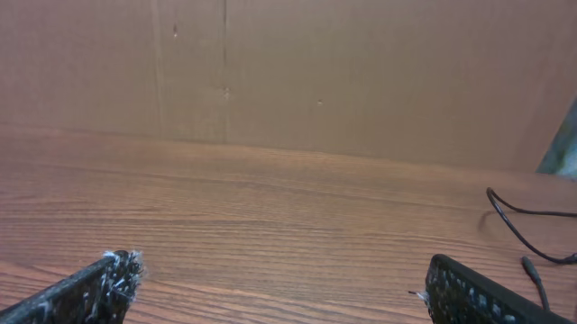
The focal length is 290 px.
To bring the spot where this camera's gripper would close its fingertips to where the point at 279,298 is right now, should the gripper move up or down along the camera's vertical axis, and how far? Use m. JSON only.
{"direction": "down", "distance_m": 0.106}

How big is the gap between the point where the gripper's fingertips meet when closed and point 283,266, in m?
0.258

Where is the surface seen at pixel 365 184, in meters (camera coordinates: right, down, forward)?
(0.143, 0.042, 0.524)

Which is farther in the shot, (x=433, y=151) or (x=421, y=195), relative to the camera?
(x=433, y=151)

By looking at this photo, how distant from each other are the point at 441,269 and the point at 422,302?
0.858 ft

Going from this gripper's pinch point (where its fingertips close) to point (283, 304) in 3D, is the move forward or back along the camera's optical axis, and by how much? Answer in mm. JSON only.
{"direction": "forward", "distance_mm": 197}

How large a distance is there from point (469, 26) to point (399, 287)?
465 mm

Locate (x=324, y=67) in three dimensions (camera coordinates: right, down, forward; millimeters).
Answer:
(74, -181, 565)

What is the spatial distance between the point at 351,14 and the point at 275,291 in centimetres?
47.1

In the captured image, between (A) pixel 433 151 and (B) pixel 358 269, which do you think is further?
(A) pixel 433 151

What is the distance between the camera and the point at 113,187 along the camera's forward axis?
0.468 meters

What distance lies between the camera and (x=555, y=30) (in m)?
0.499

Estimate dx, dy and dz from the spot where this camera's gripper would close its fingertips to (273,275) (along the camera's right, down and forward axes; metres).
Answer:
(-0.013, 0.093, 0.229)

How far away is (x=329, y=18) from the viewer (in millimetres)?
528

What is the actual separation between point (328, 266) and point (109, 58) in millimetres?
589

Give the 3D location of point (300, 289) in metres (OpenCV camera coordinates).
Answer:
(0.016, 0.137, 0.310)

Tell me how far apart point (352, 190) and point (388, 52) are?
267 millimetres

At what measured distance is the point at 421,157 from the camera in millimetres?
620

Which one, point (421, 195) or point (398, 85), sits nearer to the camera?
point (421, 195)

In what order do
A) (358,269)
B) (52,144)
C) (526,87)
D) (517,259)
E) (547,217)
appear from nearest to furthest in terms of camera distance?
1. (358,269)
2. (517,259)
3. (547,217)
4. (526,87)
5. (52,144)

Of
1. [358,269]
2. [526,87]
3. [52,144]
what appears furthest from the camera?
[52,144]

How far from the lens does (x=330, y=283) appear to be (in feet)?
1.047

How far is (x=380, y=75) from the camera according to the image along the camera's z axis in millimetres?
561

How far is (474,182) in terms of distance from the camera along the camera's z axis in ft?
1.807

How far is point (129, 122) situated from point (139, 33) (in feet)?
0.637

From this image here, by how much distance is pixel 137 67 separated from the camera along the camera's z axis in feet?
1.965

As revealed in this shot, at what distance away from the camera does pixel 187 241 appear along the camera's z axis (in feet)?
1.201
